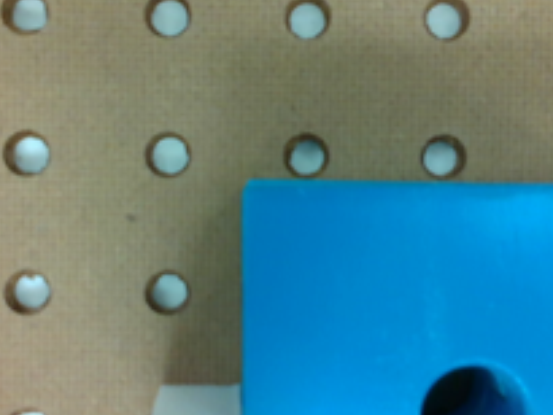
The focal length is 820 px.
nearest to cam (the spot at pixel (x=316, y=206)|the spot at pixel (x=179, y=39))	The spot at pixel (x=316, y=206).
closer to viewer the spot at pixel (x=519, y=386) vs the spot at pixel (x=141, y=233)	The spot at pixel (x=519, y=386).
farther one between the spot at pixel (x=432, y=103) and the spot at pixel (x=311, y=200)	The spot at pixel (x=432, y=103).
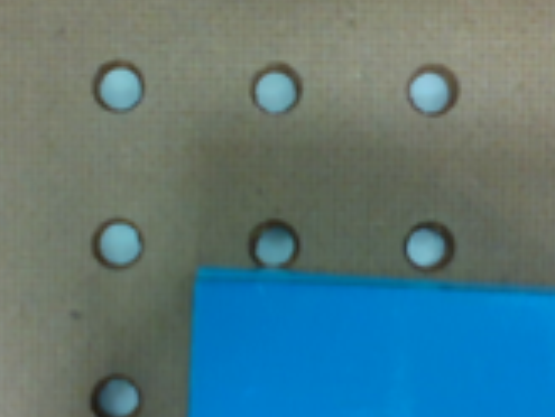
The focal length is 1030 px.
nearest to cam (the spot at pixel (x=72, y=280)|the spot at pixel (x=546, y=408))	The spot at pixel (x=546, y=408).
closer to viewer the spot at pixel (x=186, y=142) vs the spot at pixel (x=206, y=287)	The spot at pixel (x=206, y=287).
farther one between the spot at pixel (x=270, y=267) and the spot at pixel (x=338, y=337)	The spot at pixel (x=270, y=267).
